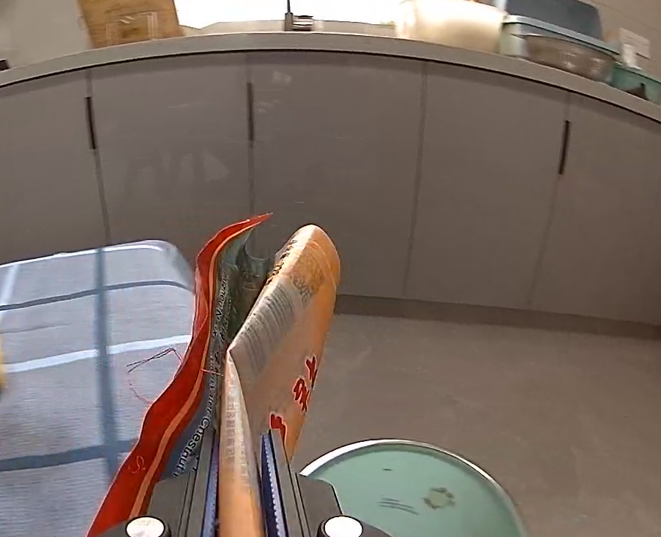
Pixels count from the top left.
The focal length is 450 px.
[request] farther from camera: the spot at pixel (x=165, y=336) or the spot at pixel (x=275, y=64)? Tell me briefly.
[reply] The spot at pixel (x=275, y=64) is further away.
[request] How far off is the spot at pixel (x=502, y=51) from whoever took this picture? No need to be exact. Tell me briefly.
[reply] I'd say 1101 millimeters.
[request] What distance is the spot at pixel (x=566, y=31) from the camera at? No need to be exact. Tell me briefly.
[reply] 1117 millimeters.
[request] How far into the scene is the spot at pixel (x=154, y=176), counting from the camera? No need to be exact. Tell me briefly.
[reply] The camera is 1136 millimeters from the spot at pixel (x=154, y=176).
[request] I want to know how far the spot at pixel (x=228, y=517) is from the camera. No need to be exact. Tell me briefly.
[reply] Its depth is about 80 millimeters.
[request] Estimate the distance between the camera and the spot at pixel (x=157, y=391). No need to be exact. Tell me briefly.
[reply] 276 millimeters or so.
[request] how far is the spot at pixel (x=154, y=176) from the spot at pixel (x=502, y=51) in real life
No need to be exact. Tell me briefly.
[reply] It's about 1027 millimeters.
